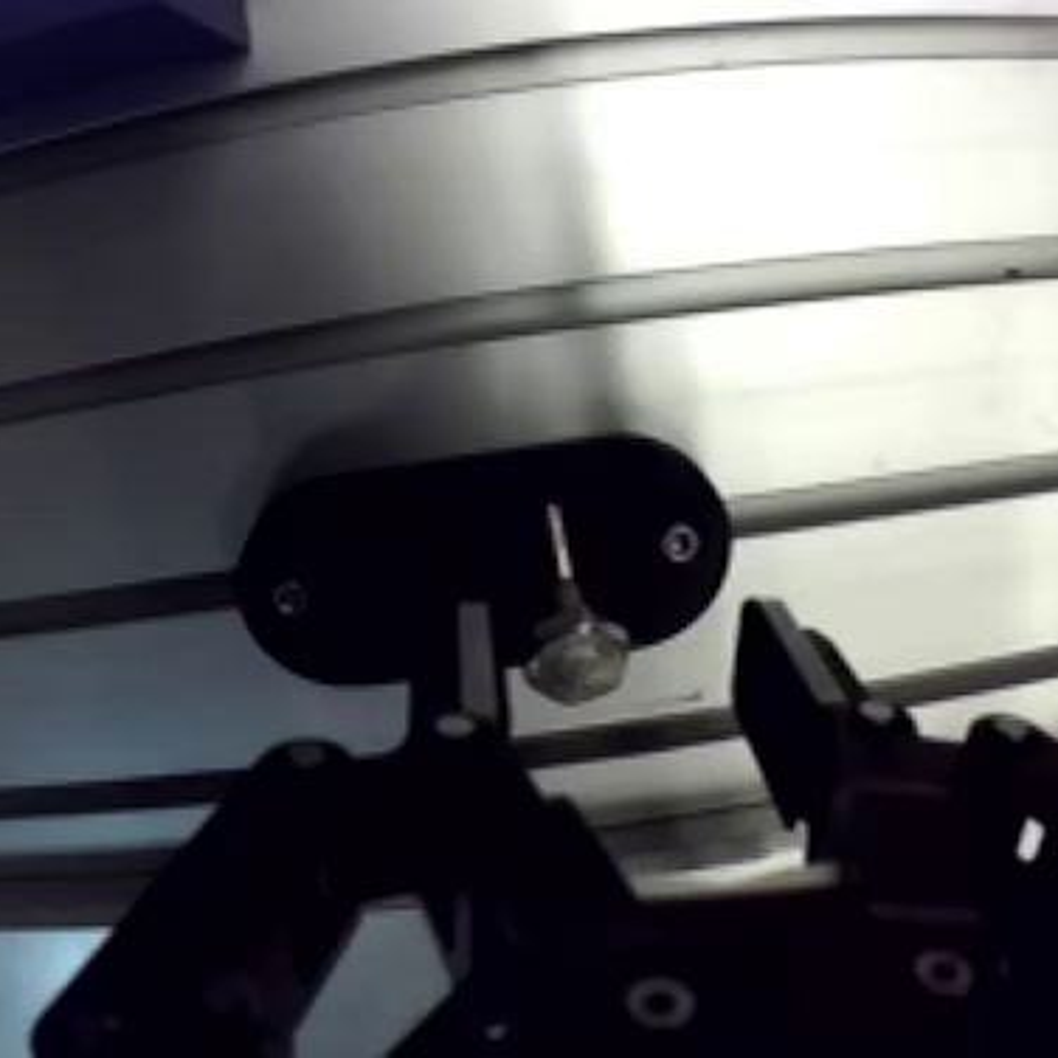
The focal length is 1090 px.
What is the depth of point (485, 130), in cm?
20.4
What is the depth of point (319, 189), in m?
0.208
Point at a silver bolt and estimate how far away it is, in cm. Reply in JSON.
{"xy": [575, 659], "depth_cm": 18.4}
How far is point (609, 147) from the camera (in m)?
0.204
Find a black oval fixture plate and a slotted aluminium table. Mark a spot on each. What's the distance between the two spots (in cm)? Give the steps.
Black oval fixture plate: pixel (471, 564), depth ≈ 22.0 cm
Slotted aluminium table: pixel (882, 367), depth ≈ 21.6 cm
Difference in the image plane ≈ 9.8 cm
Depth difference = 22.0 - 21.6 = 0.4 cm
Total distance = √(difference in the image plane² + depth difference²) = √(9.8² + 0.4²) = 9.8 cm
